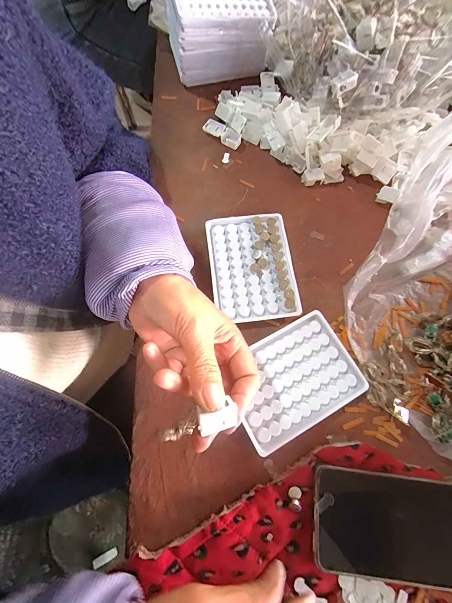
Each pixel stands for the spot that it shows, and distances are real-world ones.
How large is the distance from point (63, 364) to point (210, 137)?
0.35m

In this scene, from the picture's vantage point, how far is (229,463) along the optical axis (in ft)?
0.84

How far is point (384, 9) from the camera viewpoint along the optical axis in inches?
12.15

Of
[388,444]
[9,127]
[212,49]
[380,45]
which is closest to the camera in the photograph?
[9,127]

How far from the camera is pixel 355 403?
0.27m

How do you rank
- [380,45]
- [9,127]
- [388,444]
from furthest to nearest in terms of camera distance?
[380,45], [388,444], [9,127]

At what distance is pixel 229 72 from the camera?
39.8 cm

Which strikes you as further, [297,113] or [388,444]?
[297,113]

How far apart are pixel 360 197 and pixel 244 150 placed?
173mm

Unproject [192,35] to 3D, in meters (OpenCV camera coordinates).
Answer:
(-0.044, -0.349, 0.348)

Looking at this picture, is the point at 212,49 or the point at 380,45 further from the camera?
the point at 212,49

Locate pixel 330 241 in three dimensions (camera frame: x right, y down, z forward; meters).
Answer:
(0.132, -0.075, 0.336)

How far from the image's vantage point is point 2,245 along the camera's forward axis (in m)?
0.18

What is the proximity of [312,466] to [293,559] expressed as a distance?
74 mm

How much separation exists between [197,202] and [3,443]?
30.0cm

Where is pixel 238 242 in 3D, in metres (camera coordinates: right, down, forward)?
(0.016, -0.071, 0.320)

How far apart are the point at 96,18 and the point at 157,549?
1.06 meters

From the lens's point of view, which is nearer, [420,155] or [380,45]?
[420,155]

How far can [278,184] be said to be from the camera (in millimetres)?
361

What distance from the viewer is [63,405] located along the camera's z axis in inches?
9.85

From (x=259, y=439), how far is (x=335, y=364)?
0.11m

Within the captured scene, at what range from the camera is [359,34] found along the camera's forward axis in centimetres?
33.0

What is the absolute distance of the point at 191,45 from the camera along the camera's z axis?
361mm
